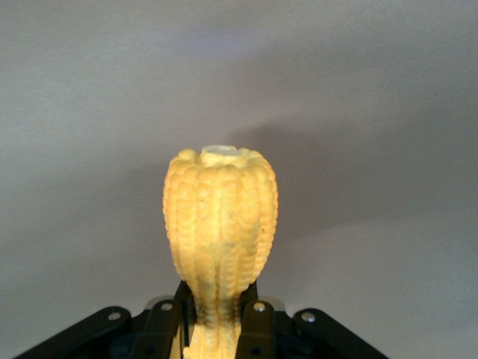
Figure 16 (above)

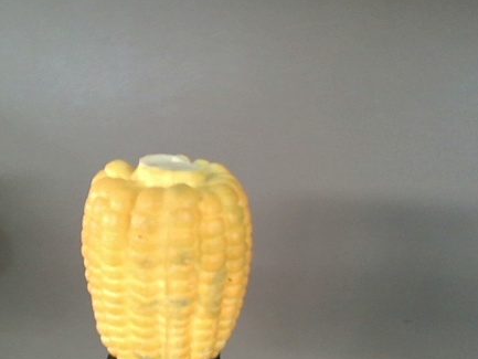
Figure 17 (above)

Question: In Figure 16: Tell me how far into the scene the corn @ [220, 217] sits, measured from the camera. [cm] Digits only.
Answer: 11.6

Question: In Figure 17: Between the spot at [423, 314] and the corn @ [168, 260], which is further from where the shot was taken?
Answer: spot at [423, 314]

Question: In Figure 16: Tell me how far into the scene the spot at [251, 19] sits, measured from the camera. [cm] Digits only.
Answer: 16.5

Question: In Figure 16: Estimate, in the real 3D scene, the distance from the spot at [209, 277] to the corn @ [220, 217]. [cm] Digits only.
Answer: 2.9

